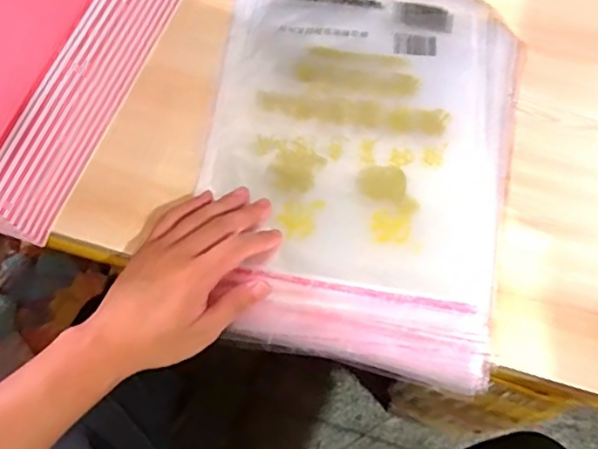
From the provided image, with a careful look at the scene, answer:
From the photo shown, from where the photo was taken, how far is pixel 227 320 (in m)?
0.423

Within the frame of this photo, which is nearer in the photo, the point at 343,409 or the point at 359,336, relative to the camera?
the point at 359,336

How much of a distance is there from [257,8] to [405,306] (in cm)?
32.6

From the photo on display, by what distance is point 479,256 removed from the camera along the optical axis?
1.499 ft

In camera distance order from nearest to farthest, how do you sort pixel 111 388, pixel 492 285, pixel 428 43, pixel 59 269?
pixel 111 388 → pixel 492 285 → pixel 428 43 → pixel 59 269

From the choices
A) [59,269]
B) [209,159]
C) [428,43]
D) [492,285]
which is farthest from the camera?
[59,269]

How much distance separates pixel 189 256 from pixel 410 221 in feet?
0.581

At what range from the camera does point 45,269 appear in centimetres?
111.8

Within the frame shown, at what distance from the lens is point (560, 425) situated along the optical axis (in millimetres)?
1163

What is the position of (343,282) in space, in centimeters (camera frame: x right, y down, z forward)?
(3.3, 4.3, 44.6)

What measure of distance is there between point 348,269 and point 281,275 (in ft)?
0.170

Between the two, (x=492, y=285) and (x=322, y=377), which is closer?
(x=492, y=285)

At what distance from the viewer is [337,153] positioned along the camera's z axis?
49.5 cm

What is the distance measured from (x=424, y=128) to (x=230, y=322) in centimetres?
23.5

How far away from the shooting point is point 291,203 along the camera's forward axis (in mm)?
475

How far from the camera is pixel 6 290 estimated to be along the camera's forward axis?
44.56 inches

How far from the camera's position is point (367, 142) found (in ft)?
1.638

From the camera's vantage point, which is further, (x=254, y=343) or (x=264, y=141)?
(x=264, y=141)

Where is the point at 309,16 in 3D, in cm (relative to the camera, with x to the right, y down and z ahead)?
(1.0, -20.4, 55.9)

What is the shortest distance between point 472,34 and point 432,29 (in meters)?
0.037

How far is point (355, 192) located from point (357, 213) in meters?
0.019

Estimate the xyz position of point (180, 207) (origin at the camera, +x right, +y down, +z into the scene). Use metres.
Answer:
(-0.095, -0.013, 0.460)

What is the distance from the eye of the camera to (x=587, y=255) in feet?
1.471
